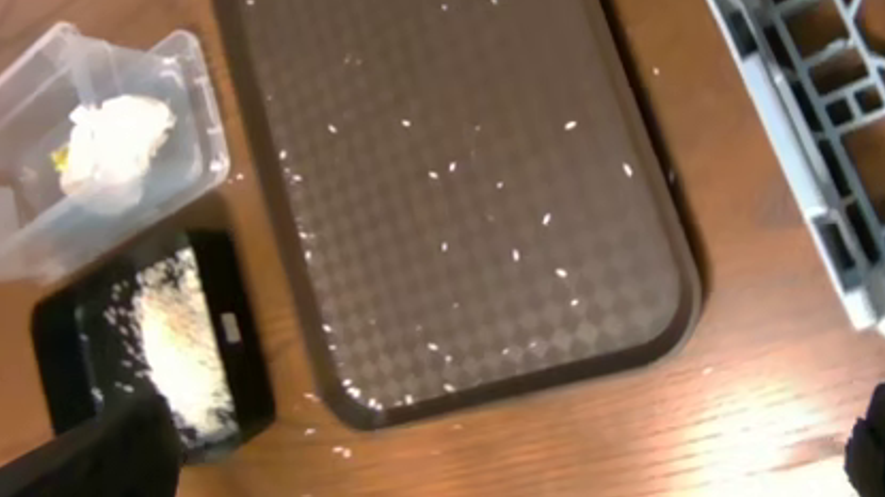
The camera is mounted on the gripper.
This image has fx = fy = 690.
fingertip-to-black tray at column 491, row 265 distance - 34.8 centimetres.
